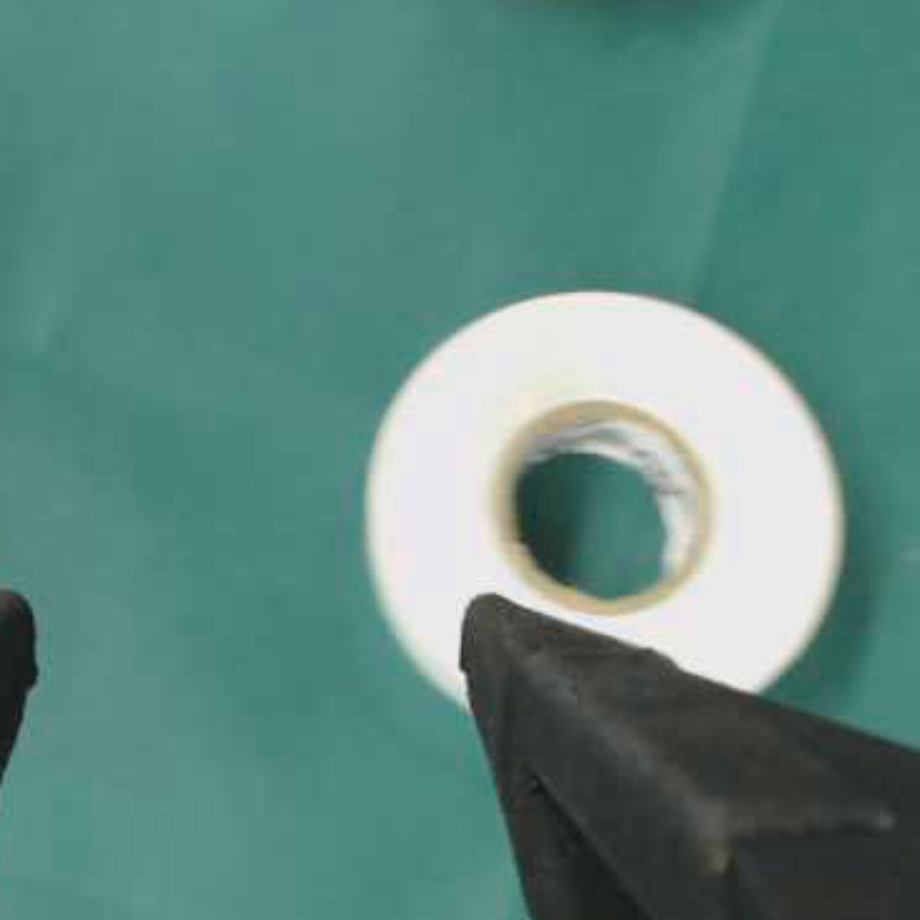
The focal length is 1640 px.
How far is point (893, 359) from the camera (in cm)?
29.4
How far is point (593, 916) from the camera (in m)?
0.126
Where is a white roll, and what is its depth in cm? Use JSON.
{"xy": [633, 379], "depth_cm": 27.4}
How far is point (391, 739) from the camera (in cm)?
28.0
